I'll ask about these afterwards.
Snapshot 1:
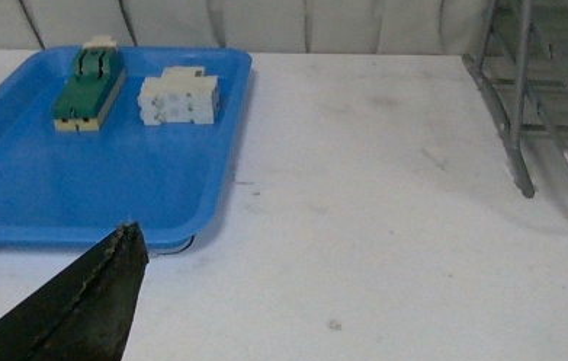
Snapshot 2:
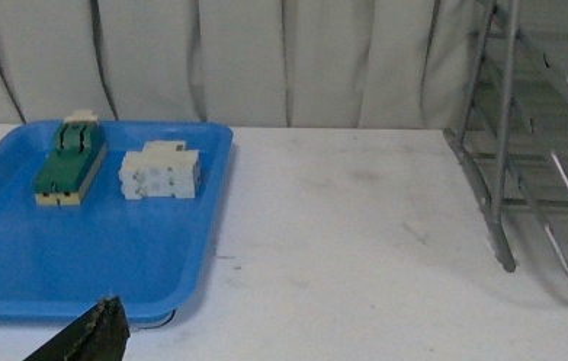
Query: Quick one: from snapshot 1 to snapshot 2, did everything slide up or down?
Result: down
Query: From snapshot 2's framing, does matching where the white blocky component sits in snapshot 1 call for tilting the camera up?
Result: no
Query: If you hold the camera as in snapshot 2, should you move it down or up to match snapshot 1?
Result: down
